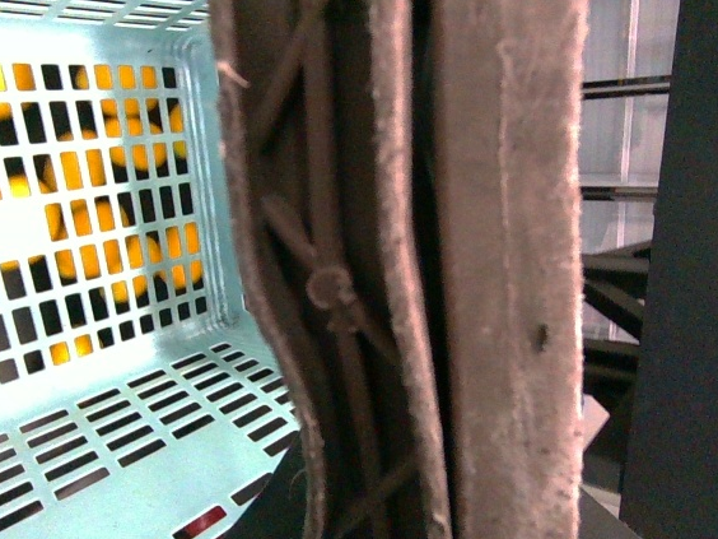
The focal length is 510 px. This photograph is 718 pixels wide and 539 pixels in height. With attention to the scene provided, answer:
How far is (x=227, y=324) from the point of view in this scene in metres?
0.381

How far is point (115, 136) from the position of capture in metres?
0.307

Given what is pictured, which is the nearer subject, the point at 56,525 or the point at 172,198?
the point at 56,525

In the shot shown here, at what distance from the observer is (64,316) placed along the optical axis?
307 mm

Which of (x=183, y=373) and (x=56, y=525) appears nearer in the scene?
(x=56, y=525)

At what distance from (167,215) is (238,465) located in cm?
17.4

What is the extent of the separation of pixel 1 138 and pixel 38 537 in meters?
0.200

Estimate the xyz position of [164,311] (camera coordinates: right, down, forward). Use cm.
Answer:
(-13.7, 3.0, 35.5)

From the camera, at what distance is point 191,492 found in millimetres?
245

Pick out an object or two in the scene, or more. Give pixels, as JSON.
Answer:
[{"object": "brown handles", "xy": [507, 278]}]

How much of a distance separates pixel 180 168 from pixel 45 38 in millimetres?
103

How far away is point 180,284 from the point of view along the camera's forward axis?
0.357m

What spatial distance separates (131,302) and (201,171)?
100mm

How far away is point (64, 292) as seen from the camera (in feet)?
0.997

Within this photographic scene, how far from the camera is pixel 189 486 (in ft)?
0.814

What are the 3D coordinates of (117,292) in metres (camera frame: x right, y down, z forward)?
(-0.157, 0.015, 0.327)

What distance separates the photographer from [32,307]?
0.293m
